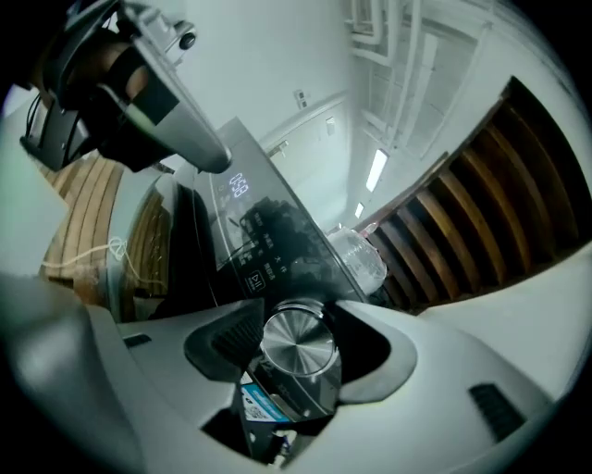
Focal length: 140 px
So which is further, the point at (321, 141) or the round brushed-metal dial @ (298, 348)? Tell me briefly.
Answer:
The point at (321, 141), by depth.
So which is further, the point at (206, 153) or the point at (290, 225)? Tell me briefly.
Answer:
The point at (290, 225), by depth.
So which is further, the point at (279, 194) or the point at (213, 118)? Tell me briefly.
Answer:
The point at (213, 118), by depth.
